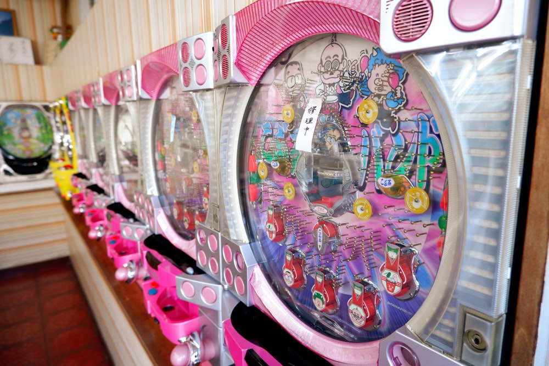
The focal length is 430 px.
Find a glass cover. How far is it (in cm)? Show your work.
Location: (344, 187)
Edge pixels: (326, 36), (364, 341)
Span in pixels = √((364 - 326)² + (341 - 36)²) = 307 px
Real span ≈ 40.5 cm
Distance = focal length · real span / span in pixels = 430 · 40.5 / 307 = 56.7 cm
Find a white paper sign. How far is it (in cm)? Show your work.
Location: (308, 124)
Edge pixels: (301, 150), (316, 97)
Span in pixels = √((316 - 301)² + (150 - 97)²) = 55 px
Real span ≈ 7.5 cm
Distance = focal length · real span / span in pixels = 430 · 7.5 / 55 = 58.6 cm
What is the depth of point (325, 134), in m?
0.58
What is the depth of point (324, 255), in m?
0.62
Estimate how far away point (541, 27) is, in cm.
37.7
